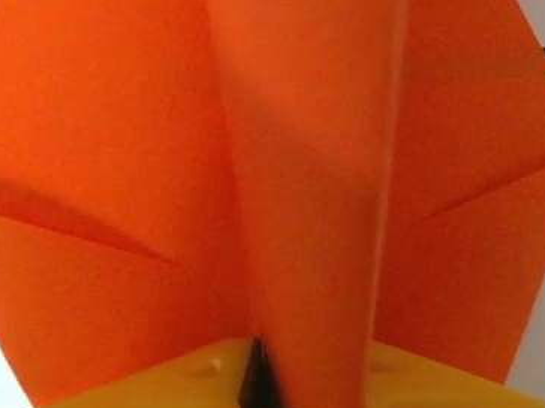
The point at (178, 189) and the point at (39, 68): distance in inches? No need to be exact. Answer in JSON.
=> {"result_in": 1}
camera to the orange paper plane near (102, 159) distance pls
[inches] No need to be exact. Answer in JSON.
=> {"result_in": 4}
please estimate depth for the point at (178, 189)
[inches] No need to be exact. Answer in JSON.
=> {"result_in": 4}
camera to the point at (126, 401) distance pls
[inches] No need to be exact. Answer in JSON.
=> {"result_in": 3}
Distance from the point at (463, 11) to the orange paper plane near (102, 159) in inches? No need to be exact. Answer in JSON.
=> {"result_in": 2}
